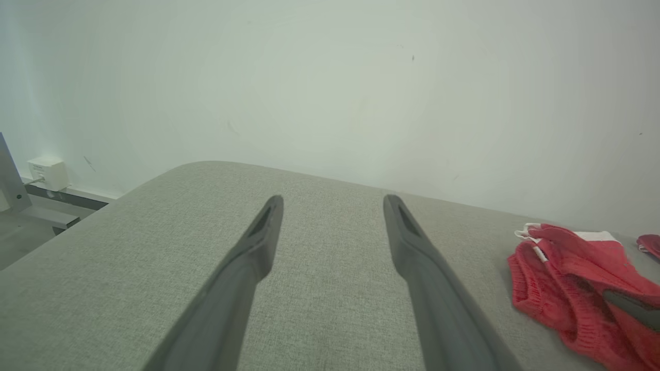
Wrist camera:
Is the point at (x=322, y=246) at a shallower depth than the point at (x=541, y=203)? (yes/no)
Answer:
Yes.
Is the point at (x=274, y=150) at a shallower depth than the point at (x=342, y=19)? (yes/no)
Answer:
No.
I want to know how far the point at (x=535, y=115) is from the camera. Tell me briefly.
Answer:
The point at (x=535, y=115) sits about 21.9 in away.
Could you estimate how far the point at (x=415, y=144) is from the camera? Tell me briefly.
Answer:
Estimated at 24.1 in.
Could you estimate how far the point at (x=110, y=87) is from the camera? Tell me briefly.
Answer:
Looks like 24.7 in.
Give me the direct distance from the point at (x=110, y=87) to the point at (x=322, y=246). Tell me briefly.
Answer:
Estimated: 29.1 in.
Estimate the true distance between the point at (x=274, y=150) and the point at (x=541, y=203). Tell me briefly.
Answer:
Around 28.1 in, point to point.
